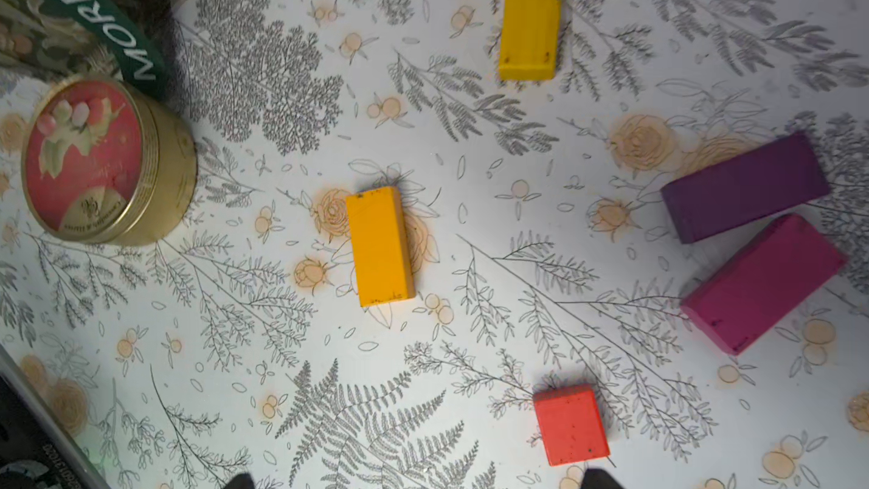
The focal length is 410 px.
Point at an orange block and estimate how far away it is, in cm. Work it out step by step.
Position in the image: (565, 408)
Edge pixels: (541, 432), (600, 418)
Size in pixels = sqrt((600 - 541)**2 + (432 - 418)**2) = 61 px
Real size ~ 2.9 cm
Distance from the camera = focal length * real size / size in pixels = 410 * 2.9 / 61 = 19.5 cm
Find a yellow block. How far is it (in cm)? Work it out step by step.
Position in the image: (375, 208)
Edge pixels: (353, 250), (407, 242)
Size in pixels = sqrt((407 - 353)**2 + (250 - 242)**2) = 55 px
Real size ~ 3.2 cm
Distance from the camera = focal length * real size / size in pixels = 410 * 3.2 / 55 = 23.9 cm
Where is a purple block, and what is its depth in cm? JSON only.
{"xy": [772, 177], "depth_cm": 18.8}
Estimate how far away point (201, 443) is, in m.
0.27
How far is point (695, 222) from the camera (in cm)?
19.4
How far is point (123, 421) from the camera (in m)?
0.28
